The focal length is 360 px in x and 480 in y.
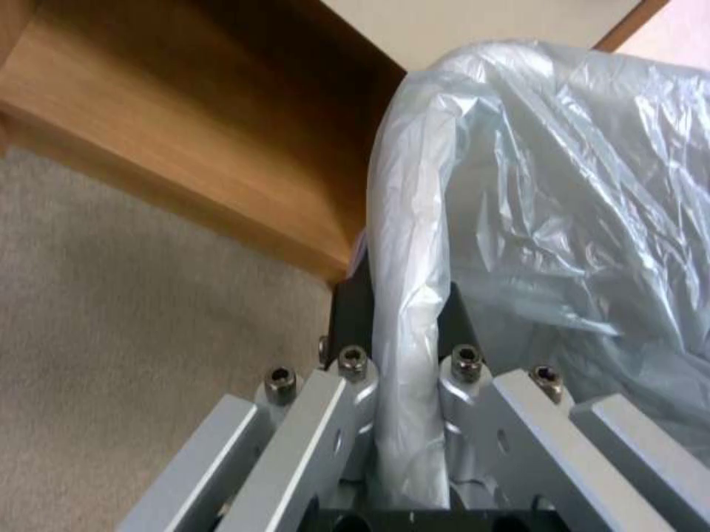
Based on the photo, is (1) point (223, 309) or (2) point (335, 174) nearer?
(1) point (223, 309)

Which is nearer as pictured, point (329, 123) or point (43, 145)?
point (43, 145)

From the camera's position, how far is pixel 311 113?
1.646 ft

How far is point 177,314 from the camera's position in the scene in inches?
15.41

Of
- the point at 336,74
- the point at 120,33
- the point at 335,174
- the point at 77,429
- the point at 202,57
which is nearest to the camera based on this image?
the point at 77,429

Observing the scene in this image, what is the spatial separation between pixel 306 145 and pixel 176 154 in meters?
0.164

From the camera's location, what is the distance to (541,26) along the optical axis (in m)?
0.228

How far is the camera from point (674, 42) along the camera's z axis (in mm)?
628

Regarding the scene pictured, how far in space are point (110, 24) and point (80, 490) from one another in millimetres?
340

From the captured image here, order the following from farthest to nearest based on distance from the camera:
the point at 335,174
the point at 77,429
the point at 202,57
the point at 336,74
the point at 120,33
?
the point at 336,74 > the point at 335,174 > the point at 202,57 > the point at 120,33 > the point at 77,429

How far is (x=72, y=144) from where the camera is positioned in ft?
1.079

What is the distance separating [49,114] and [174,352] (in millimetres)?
196

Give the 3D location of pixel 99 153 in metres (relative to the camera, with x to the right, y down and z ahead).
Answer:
(-0.240, -0.079, 0.335)

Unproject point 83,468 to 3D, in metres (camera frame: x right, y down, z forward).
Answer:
(-0.237, 0.132, 0.311)

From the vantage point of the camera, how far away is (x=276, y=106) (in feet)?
1.539

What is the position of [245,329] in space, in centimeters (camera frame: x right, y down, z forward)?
(-13.0, 5.7, 42.8)

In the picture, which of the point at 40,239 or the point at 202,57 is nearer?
the point at 40,239

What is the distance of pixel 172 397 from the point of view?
0.365m

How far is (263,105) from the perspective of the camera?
458 mm

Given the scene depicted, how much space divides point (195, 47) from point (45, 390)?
12.16 inches

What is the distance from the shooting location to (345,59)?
1.930 feet

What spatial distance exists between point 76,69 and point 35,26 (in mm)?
39

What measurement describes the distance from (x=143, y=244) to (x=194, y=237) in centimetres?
5.4
